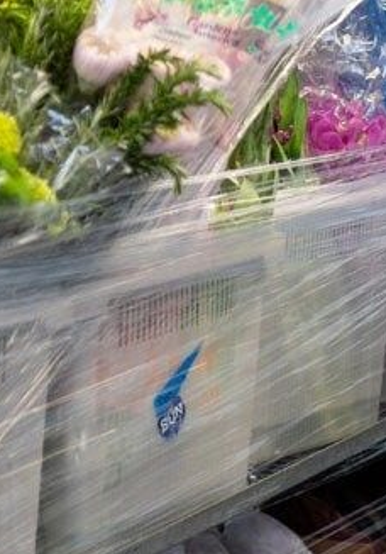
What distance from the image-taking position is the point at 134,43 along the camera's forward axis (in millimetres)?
1989

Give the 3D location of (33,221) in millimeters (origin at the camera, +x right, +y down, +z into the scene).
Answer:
(-163, -57, 1863)

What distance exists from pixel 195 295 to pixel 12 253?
13.8 inches

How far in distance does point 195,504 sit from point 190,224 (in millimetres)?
354

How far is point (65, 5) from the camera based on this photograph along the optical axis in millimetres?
1988

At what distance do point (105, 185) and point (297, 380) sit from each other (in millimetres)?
537

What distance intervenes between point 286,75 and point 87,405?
1.65 ft

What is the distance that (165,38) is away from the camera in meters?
2.04

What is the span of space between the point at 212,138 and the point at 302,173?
26 centimetres

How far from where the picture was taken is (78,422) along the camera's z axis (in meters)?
2.02

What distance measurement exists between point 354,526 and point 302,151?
24.0 inches

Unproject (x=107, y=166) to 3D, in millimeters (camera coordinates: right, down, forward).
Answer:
(-92, -118, 1959)

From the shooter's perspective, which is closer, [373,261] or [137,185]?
[137,185]

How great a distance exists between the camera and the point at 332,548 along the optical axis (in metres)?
2.62

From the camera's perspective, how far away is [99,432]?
205 cm

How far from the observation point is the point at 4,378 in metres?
1.91

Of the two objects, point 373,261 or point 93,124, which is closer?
point 93,124

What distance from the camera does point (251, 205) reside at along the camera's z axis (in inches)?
87.1

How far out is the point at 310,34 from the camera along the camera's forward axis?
2268 mm

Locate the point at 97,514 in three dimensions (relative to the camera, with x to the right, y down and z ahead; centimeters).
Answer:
(-11, 27, 208)

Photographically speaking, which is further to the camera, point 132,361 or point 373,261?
point 373,261
